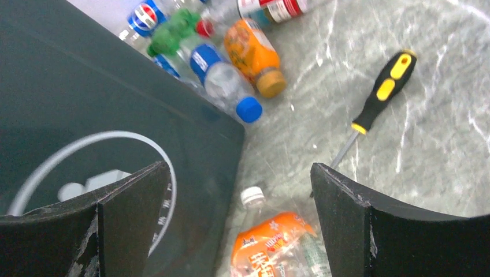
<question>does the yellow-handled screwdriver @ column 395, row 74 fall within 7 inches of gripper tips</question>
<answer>No</answer>
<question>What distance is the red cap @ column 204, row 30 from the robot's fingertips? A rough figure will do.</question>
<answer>I estimate 15 inches.</answer>
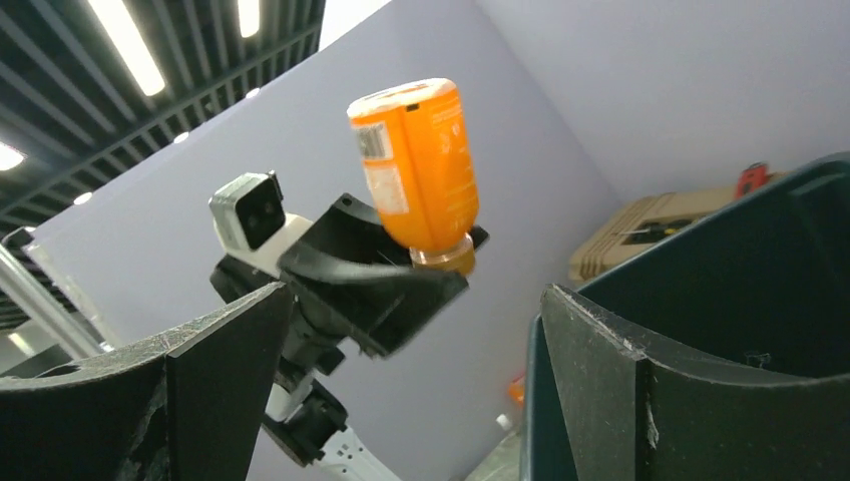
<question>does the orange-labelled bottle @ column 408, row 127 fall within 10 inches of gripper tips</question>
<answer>Yes</answer>
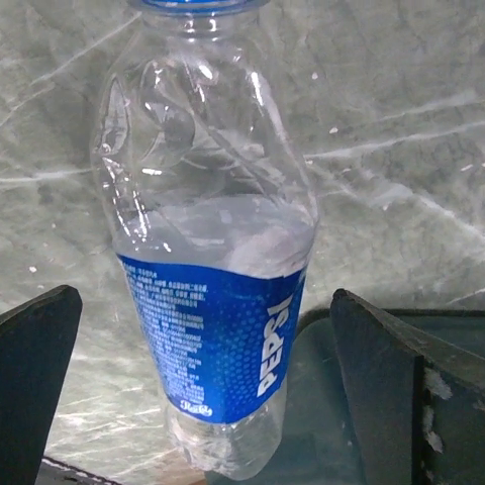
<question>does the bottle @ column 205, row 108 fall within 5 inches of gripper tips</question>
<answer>Yes</answer>
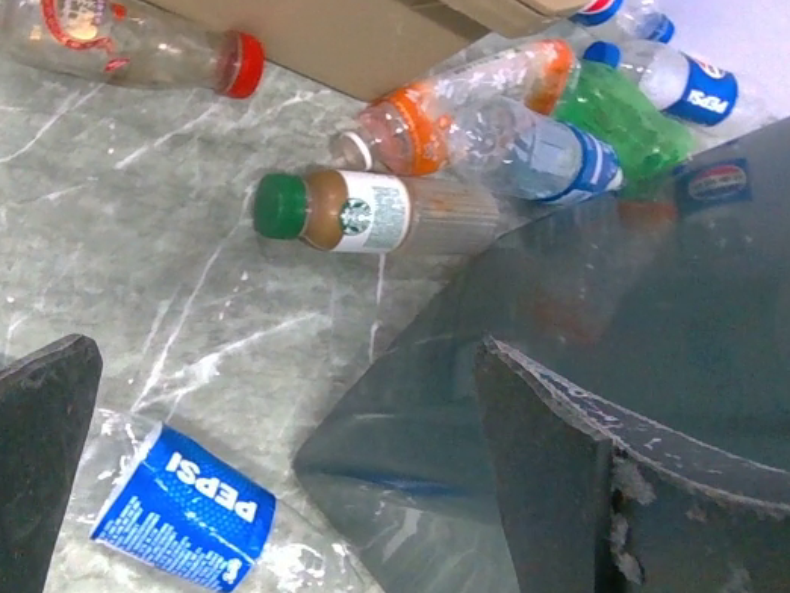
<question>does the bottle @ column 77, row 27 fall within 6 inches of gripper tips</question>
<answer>No</answer>
